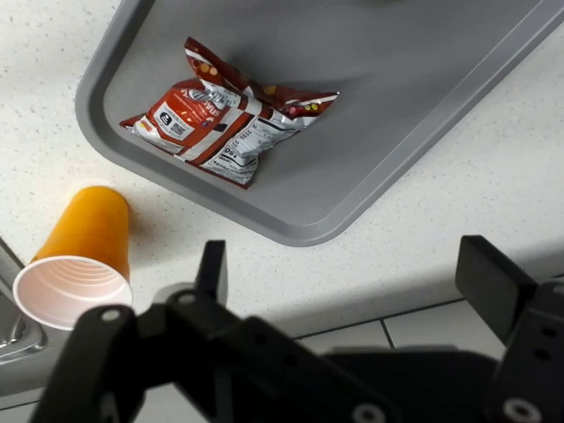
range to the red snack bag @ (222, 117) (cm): 33
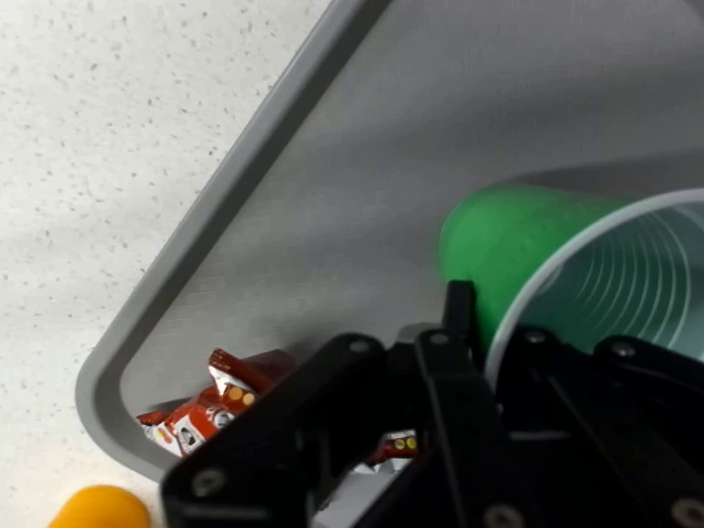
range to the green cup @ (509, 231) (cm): 15
